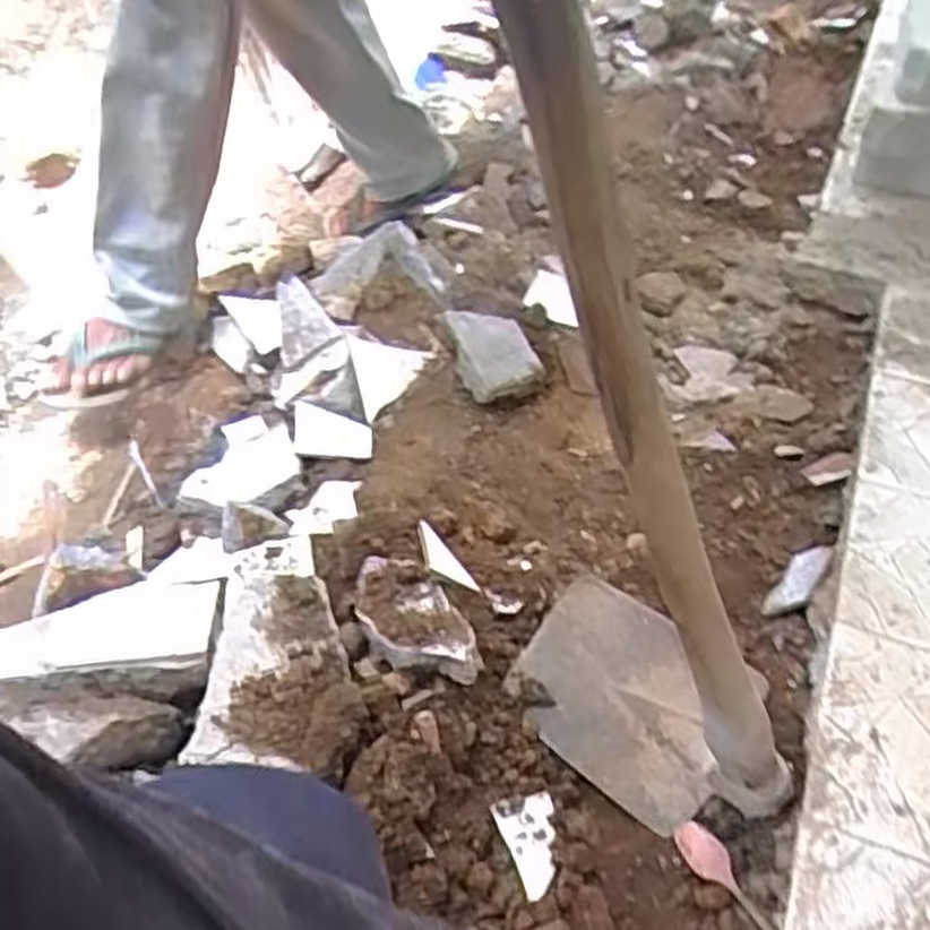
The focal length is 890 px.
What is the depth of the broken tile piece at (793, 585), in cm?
92.4
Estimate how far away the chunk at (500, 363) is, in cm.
115.3
